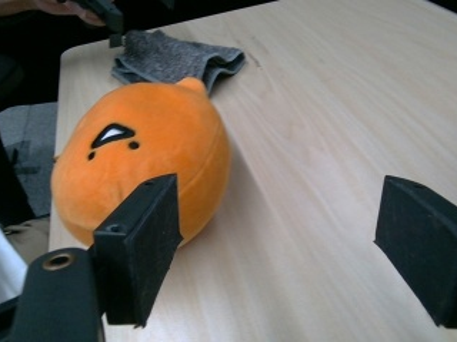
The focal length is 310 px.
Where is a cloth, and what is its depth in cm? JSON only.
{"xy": [160, 59], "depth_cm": 39.3}
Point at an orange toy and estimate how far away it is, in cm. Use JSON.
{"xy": [149, 134], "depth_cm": 18.7}
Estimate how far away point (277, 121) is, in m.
0.343
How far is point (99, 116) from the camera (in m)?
0.200
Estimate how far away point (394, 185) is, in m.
0.092
